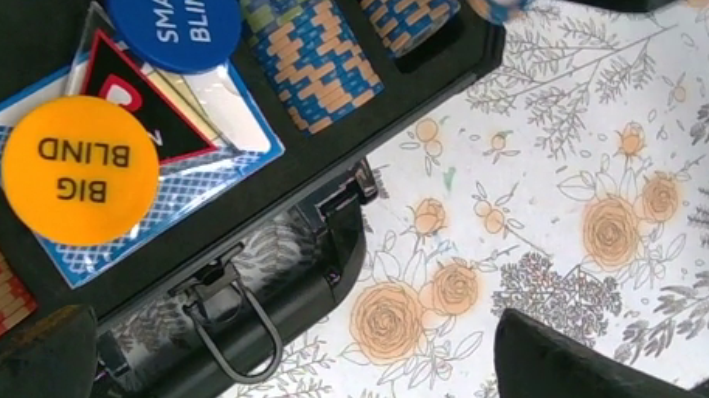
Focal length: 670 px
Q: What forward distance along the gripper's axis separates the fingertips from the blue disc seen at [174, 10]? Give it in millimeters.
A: around 125 mm
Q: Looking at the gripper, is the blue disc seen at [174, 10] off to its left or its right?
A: left
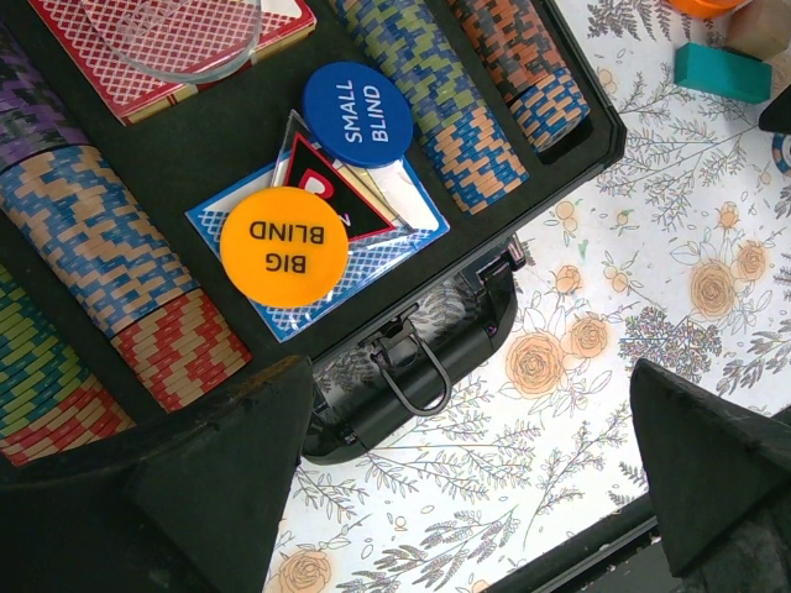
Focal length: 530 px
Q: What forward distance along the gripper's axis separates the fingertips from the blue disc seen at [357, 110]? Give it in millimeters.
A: around 126 mm
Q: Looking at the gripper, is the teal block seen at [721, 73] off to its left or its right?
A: right
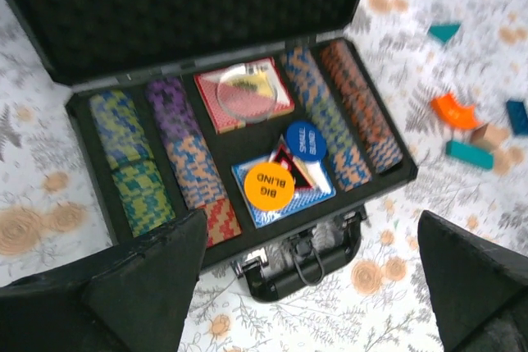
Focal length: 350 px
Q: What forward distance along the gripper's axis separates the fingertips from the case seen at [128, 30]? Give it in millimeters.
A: around 233 mm
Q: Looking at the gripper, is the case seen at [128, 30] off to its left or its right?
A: left
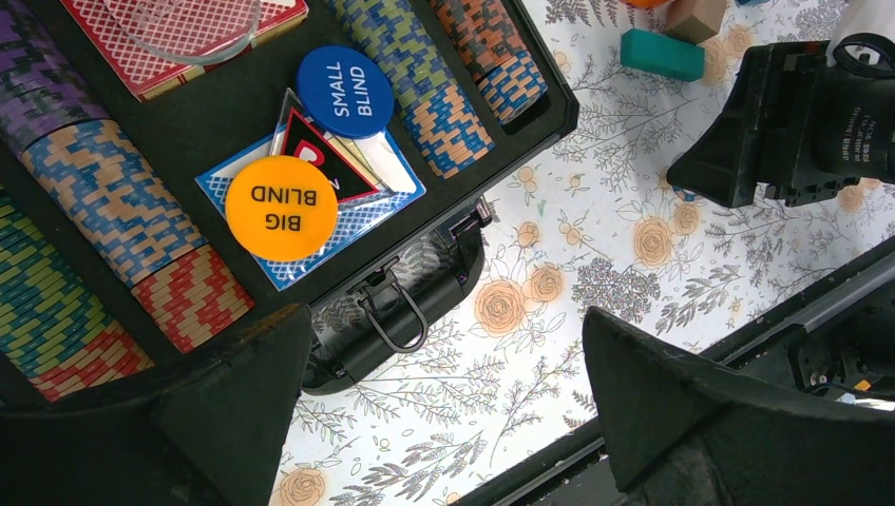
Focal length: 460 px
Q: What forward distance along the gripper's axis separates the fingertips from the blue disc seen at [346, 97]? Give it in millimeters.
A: around 119 mm
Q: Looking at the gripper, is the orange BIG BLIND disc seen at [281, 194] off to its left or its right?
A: left
